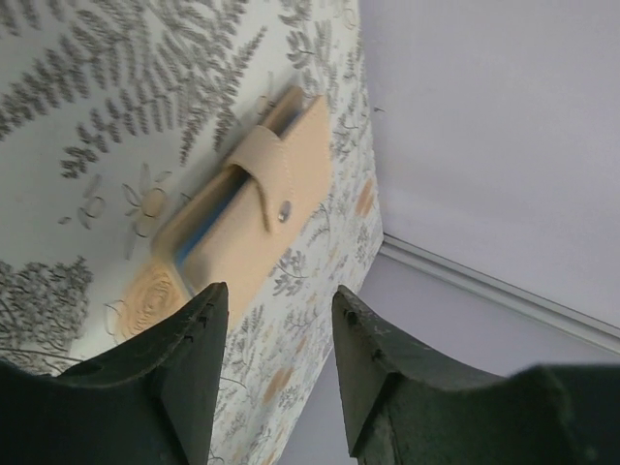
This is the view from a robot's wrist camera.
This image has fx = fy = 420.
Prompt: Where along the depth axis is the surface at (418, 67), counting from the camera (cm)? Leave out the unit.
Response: 26.5

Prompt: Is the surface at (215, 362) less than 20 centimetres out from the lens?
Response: Yes.

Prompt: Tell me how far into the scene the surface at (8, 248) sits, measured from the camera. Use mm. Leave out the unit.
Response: 93

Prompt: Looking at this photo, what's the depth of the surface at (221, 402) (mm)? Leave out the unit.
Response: 274

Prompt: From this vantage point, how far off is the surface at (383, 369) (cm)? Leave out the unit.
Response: 7.2

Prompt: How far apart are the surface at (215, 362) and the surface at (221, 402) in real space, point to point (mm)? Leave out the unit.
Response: 182

